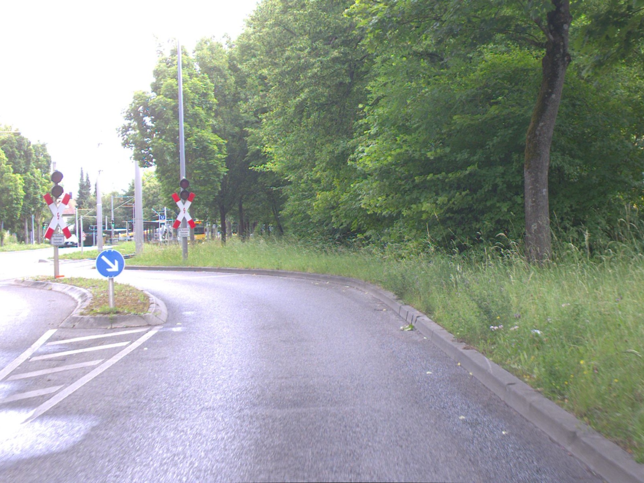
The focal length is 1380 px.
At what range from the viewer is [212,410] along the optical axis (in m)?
10.9

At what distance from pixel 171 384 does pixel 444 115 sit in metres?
13.8

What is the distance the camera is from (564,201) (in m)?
24.4

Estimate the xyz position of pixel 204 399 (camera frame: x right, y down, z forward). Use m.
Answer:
(-0.96, 1.29, 11.34)

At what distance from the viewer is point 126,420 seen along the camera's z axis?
10.2m

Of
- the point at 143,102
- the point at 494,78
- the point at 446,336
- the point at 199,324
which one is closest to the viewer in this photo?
the point at 446,336

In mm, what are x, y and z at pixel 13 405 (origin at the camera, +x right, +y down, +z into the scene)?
(-2468, 1308, 11079)

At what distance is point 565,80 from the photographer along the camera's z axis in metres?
23.1

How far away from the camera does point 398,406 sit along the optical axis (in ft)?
35.5

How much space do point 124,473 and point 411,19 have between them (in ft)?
59.9

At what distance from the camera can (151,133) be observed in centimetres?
5524

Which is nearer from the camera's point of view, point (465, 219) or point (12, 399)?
point (12, 399)

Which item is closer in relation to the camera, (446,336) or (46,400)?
(46,400)

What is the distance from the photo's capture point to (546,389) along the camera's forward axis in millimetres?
10497

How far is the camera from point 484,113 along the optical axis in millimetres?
24566

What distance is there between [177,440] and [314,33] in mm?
23948

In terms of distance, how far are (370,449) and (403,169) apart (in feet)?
58.9

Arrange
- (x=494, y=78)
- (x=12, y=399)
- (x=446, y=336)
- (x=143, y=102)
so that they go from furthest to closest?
(x=143, y=102) → (x=494, y=78) → (x=446, y=336) → (x=12, y=399)

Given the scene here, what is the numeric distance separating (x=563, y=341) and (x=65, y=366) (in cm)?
509

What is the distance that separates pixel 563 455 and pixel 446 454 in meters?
0.73

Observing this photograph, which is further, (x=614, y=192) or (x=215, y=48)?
(x=215, y=48)

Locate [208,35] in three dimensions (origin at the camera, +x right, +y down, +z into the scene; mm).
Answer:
(-5337, -9634, 64905)

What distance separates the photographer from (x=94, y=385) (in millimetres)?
12433
